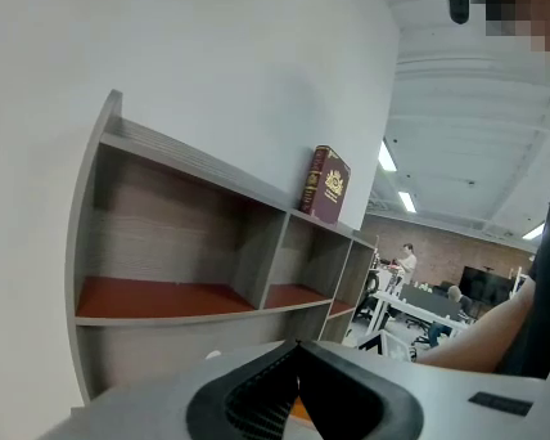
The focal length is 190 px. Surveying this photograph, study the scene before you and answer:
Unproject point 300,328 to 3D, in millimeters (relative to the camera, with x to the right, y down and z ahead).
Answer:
(86, 390, 627)

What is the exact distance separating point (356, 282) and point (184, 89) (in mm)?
855

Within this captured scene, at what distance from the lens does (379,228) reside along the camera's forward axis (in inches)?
175.35

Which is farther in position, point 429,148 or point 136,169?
point 429,148

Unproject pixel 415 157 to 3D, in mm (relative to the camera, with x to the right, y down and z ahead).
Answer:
(2068, -994, 2456)

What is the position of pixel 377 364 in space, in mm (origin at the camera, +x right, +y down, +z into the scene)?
(45, 64, 65)

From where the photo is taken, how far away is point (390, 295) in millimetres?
2277

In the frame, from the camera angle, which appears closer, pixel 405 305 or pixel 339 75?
pixel 339 75

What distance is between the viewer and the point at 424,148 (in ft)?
7.11

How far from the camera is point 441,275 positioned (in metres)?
3.21

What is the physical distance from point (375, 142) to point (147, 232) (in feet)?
3.31

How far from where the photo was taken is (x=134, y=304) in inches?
9.71

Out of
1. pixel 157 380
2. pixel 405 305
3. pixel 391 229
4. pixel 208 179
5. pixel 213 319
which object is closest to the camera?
pixel 208 179

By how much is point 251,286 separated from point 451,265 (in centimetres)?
475.8

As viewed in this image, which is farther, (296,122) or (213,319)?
(296,122)

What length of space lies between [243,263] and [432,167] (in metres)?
3.33

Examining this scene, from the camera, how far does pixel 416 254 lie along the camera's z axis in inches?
145.89

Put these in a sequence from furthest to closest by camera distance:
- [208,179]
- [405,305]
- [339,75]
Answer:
[405,305]
[339,75]
[208,179]

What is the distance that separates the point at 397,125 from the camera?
2.05 metres

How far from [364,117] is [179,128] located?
76.3 cm

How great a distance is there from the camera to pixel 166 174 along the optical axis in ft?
1.08

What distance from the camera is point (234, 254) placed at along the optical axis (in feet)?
1.51

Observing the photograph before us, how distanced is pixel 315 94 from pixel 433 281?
15.178 ft
